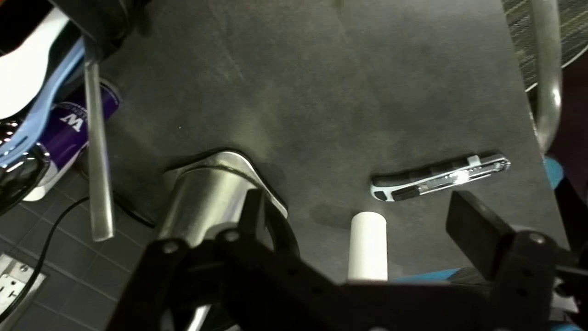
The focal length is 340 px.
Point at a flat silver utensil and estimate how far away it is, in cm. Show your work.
Pixel: (98, 156)
Endpoints: (92, 53), (103, 240)
Span in the image = sqrt((103 - 92)**2 + (240 - 53)**2) = 187 px
True span ~ 12.1 cm
Distance from the camera = focal length * true span / span in the image = 340 * 12.1 / 187 = 22.0 cm
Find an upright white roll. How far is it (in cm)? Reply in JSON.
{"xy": [369, 248], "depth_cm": 47.6}
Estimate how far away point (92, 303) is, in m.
0.515
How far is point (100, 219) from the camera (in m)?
0.197
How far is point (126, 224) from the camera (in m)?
0.596
